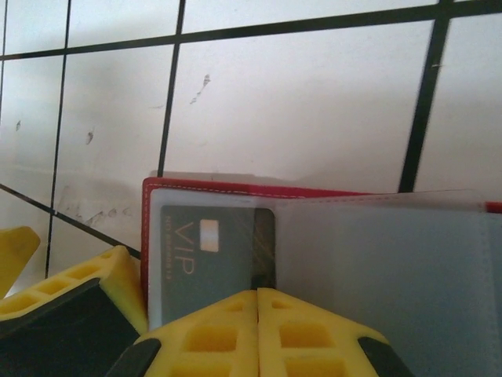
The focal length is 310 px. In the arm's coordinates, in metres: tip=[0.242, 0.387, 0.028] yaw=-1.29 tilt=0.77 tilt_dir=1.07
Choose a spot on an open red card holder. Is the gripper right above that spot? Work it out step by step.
Open red card holder: at (376, 259)
Going straight down, the gripper lands at: (283, 294)
Gap right in the image: about 0.033 m
Gap up in the image: about 0.016 m
Image right, in the arm's axes = (cos(yaw), sin(yaw)) = (cos(-1.29), sin(-1.29)) = (0.277, -0.961)
Image up, in the arm's axes = (-sin(yaw), cos(yaw)) = (0.961, 0.277)
Move = gap right * image right + gap up * image up = 0.033 * (0.277, -0.961) + 0.016 * (0.961, 0.277) = (0.025, -0.027) m
New position = tip + move = (0.242, 0.387) + (0.025, -0.027) = (0.267, 0.360) m
Length of the move = sqrt(0.025^2 + (-0.027)^2) = 0.037 m
Lined up (within 0.02 m)? 0.037 >= 0.02, so no
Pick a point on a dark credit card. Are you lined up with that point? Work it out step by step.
Dark credit card: at (205, 247)
Going straight down, the gripper lands at: (283, 294)
Gap right in the image: about -0.027 m
Gap up in the image: about 0.016 m
Image right, in the arm's axes = (cos(yaw), sin(yaw)) = (cos(-1.29), sin(-1.29)) = (0.277, -0.961)
Image up, in the arm's axes = (-sin(yaw), cos(yaw)) = (0.961, 0.277)
Move = gap right * image right + gap up * image up = -0.027 * (0.277, -0.961) + 0.016 * (0.961, 0.277) = (0.008, 0.030) m
New position = tip + move = (0.242, 0.387) + (0.008, 0.030) = (0.250, 0.417) m
Length of the move = sqrt(0.008^2 + 0.030^2) = 0.031 m
Lined up (within 0.02 m)? 0.031 >= 0.02, so no
